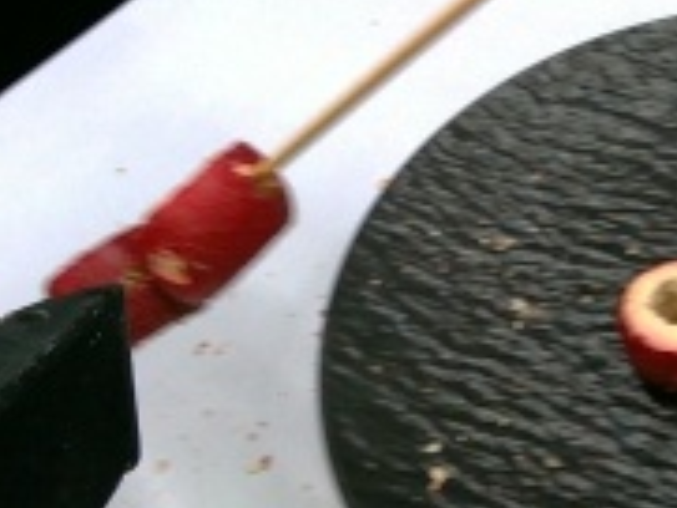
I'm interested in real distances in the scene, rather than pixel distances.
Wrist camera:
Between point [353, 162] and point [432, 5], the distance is 96 mm.
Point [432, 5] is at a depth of 361 mm.
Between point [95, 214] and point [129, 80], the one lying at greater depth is point [129, 80].
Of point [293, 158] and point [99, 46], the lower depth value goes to point [293, 158].
